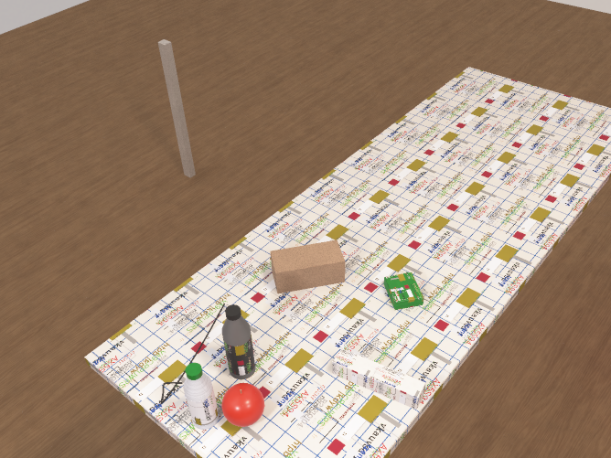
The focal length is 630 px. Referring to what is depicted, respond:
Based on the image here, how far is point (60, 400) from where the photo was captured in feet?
7.65

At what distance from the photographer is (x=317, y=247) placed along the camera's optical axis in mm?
1511

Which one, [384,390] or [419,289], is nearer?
[384,390]

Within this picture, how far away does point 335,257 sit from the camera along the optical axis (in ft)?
4.86

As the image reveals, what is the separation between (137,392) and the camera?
4.252 ft

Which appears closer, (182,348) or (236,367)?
(236,367)

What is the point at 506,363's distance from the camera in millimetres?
2395

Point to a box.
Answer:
(307, 266)

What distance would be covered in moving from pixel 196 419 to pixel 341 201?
30.34 inches

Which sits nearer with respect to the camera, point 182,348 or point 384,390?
point 384,390

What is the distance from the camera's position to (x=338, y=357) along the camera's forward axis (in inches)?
50.99

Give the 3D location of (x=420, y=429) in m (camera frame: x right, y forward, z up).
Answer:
(0.398, 2.195, -0.696)

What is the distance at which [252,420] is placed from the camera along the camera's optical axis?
1.19 m

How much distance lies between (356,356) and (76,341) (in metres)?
1.64

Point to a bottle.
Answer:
[238, 344]

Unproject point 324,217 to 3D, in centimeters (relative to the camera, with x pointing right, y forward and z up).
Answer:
(5.0, 170.7, 3.2)

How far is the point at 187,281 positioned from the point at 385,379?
1.831ft

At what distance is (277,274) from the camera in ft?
4.77

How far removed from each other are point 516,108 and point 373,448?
1.34 metres
